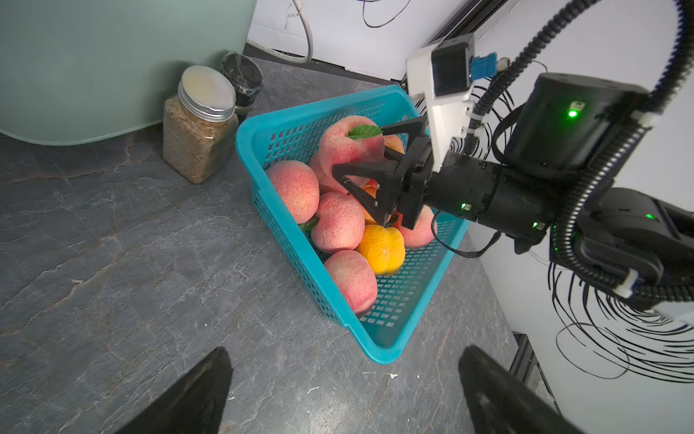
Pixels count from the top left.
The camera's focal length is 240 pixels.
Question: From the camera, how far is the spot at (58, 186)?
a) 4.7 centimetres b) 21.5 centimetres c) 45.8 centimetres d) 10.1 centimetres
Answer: b

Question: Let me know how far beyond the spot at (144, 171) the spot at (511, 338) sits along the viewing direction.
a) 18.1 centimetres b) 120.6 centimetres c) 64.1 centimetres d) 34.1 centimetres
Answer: d

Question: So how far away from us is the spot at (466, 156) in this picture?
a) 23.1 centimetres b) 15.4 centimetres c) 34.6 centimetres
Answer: a

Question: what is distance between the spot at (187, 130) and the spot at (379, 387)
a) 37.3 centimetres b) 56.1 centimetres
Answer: a

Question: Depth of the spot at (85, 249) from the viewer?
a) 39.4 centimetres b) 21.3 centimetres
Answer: b

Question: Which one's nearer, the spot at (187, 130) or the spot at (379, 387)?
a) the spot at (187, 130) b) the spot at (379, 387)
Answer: a

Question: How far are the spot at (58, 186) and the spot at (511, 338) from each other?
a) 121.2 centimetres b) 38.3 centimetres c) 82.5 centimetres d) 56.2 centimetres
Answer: c

